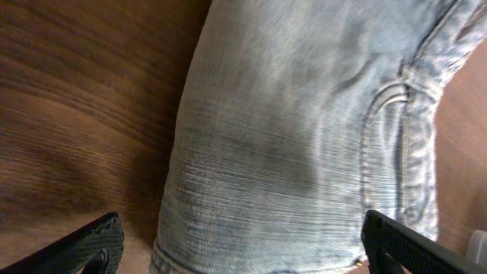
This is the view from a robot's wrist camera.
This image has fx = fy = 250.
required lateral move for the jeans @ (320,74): Right
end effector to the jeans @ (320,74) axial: 0.045 metres
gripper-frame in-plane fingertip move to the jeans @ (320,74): Right: 0.036 metres, up: 0.048 metres
